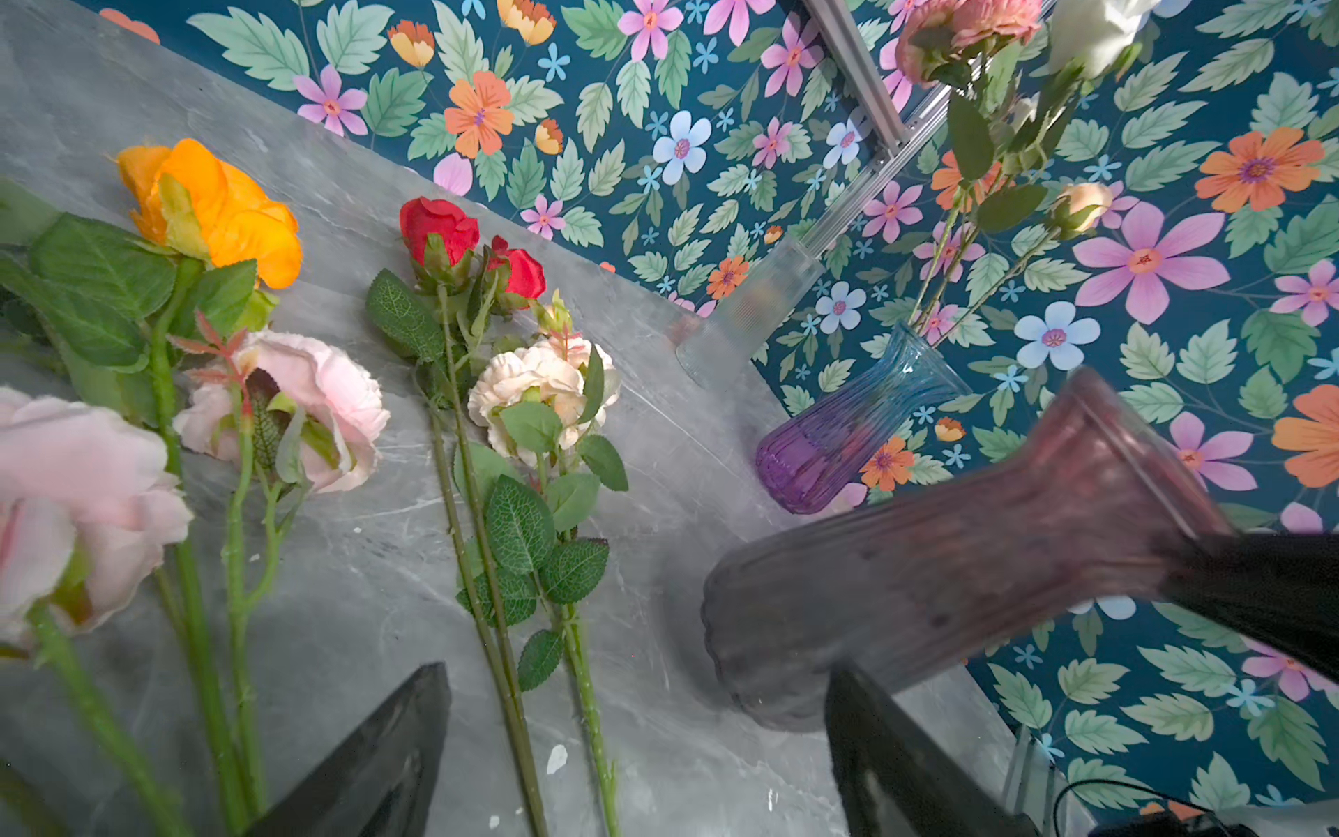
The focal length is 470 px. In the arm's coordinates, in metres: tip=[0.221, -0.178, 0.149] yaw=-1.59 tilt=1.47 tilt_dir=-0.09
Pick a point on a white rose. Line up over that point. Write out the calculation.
White rose: at (1095, 27)
Spot straight below the gripper: below the image
Offset right in the image ≈ 0.145 m
Offset up in the image ≈ 0.309 m
Image right, in the arm's axes = (cos(yaw), sin(yaw)) = (cos(-1.59), sin(-1.59)) = (-0.019, -1.000)
Image up, in the arm's axes = (-sin(yaw), cos(yaw)) = (1.000, -0.019)
Move = offset right · image right + offset up · image up = 0.145 · (-0.019, -1.000) + 0.309 · (1.000, -0.019) = (0.306, -0.151) m
New position = tip + move = (0.221, -0.178) + (0.306, -0.151) = (0.527, -0.329) m
Length of the move = √(0.306² + (-0.151)²) = 0.341 m
Lined up before moving (within 0.02 m)? 0.341 ≥ 0.02, so no
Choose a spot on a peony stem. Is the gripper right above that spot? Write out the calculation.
Peony stem: at (91, 713)
Spot straight below the gripper: below the image
Offset right in the image ≈ -0.098 m
Offset up in the image ≈ 0.019 m
Image right, in the arm's axes = (cos(yaw), sin(yaw)) = (cos(-1.59), sin(-1.59)) = (-0.019, -1.000)
Image up, in the arm's axes = (-sin(yaw), cos(yaw)) = (1.000, -0.019)
Move = offset right · image right + offset up · image up = -0.098 · (-0.019, -1.000) + 0.019 · (1.000, -0.019) = (0.021, 0.098) m
New position = tip + move = (0.221, -0.178) + (0.021, 0.098) = (0.242, -0.080) m
Length of the move = √(0.021² + 0.098²) = 0.100 m
Lined up (within 0.02 m)? 0.100 ≥ 0.02, so no
